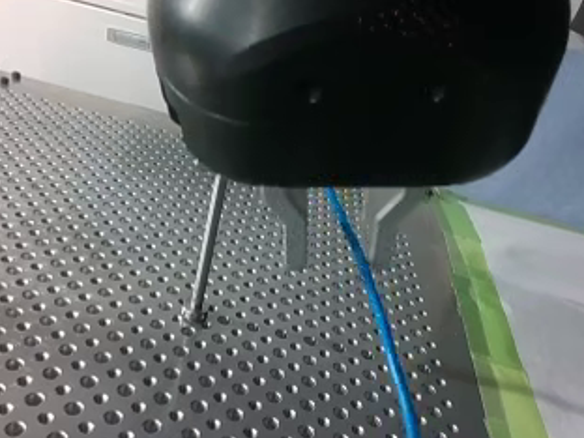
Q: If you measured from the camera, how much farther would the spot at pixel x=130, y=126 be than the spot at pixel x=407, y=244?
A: 9.9 centimetres
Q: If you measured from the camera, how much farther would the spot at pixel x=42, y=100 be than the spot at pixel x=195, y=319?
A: 29.2 centimetres
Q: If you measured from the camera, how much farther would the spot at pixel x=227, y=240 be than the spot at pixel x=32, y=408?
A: 19.8 centimetres
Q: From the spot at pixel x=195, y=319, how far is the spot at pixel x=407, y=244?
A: 26.0 centimetres
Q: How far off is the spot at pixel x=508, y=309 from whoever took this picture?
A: 49.3 centimetres
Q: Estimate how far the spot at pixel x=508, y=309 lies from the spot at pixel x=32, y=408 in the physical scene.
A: 38.1 centimetres
